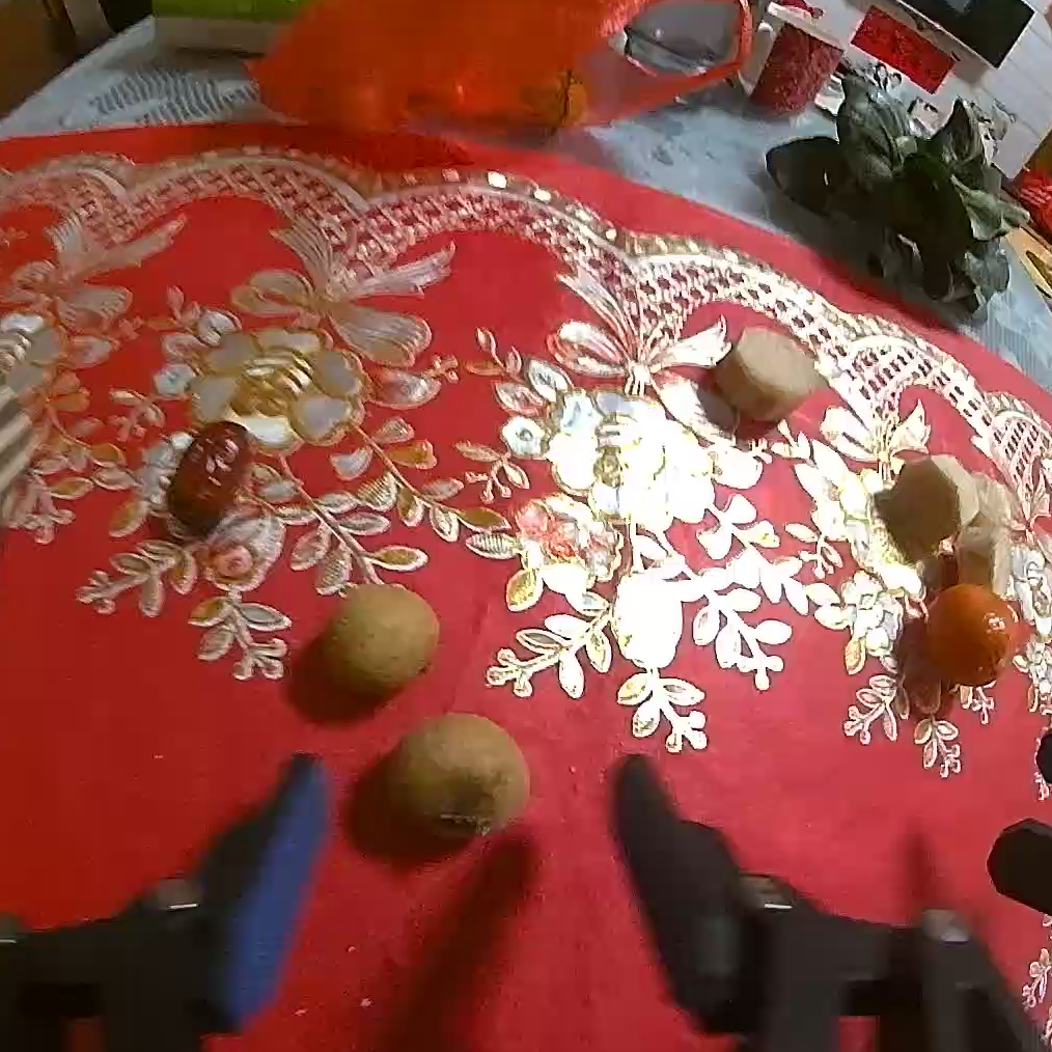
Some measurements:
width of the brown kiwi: 2.7cm
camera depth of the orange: 15.3cm
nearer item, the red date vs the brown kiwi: The brown kiwi
